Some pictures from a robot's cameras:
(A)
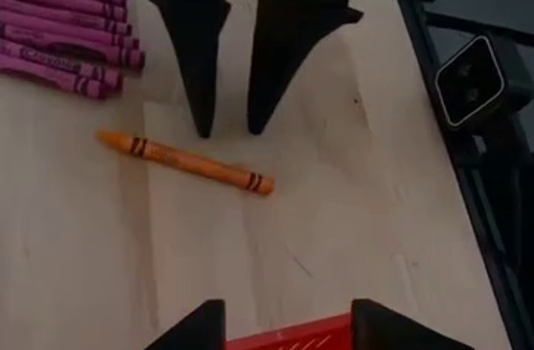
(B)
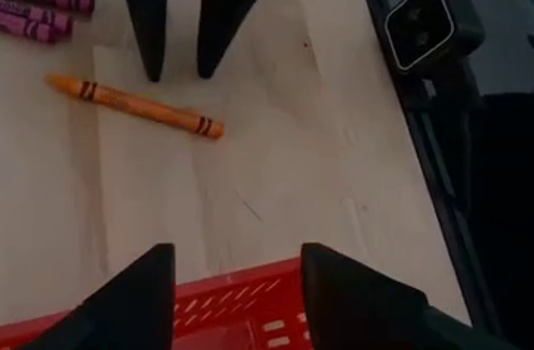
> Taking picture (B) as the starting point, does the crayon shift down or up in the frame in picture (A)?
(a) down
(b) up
a
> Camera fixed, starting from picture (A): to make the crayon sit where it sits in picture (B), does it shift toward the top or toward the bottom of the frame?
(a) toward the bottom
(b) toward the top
b
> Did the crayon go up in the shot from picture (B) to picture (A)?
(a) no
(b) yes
a
